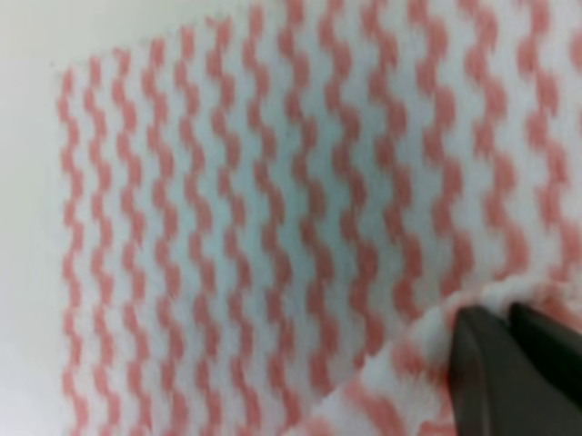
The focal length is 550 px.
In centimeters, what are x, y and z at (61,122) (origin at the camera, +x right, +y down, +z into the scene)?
(-8.7, -4.5, 22.1)

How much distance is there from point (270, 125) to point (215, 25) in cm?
4.7

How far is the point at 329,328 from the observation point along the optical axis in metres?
0.171

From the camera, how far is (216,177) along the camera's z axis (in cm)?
18.9

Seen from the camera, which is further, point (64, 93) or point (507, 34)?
point (64, 93)

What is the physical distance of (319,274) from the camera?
174 mm

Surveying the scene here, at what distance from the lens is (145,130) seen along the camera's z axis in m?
0.203

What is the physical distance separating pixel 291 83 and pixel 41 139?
0.367 feet

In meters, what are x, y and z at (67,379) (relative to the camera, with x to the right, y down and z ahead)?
(-0.079, 0.054, 0.208)

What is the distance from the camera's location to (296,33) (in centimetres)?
18.7

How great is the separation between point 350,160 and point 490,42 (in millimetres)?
53

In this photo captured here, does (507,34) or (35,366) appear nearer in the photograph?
(507,34)

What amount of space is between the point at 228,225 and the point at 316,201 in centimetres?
3.1

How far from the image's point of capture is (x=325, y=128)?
0.583 ft

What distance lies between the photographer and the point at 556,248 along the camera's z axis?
153mm

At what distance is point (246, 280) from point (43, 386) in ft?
0.312

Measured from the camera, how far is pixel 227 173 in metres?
0.188

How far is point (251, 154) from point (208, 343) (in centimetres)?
6.5

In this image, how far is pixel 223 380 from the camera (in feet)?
0.598

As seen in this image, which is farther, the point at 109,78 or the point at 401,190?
the point at 109,78

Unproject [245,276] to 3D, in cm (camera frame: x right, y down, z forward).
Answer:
(-1.2, 1.4, 18.3)
